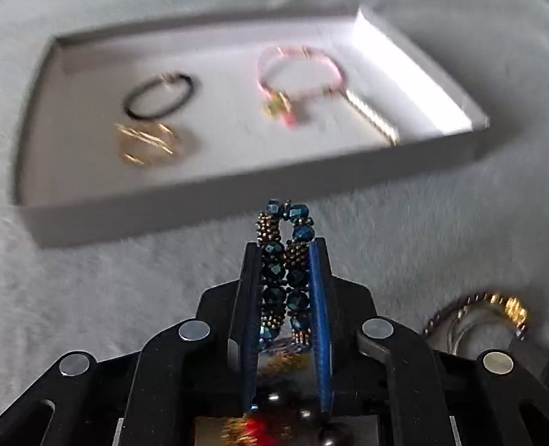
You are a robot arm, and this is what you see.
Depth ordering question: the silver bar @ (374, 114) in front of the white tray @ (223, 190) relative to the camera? no
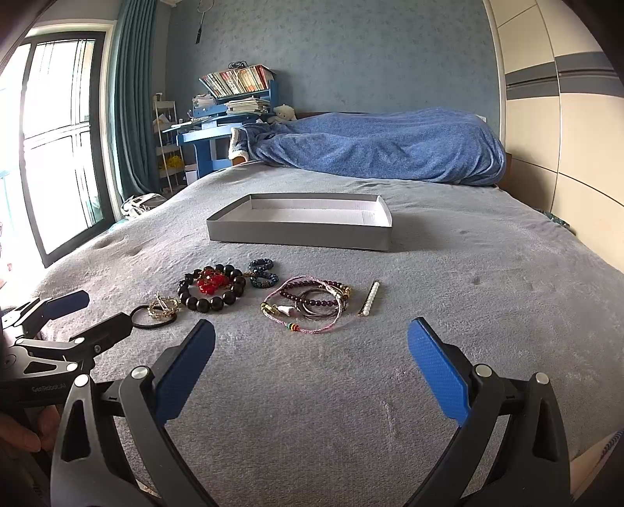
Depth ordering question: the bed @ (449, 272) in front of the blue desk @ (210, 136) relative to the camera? yes
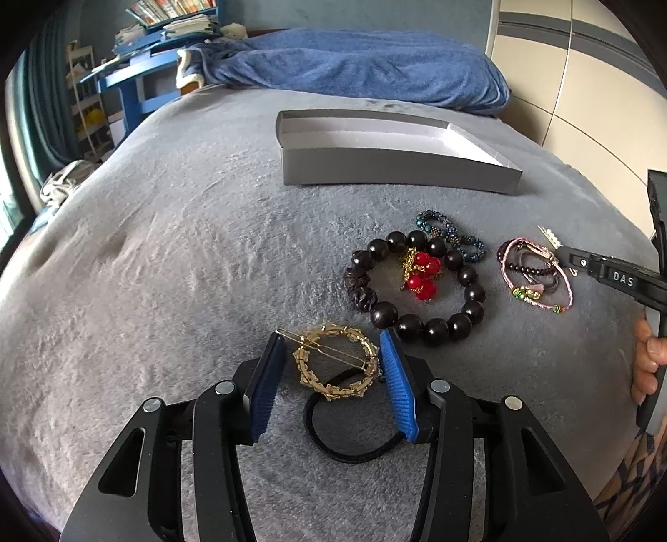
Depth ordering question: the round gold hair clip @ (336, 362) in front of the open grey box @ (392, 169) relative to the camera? yes
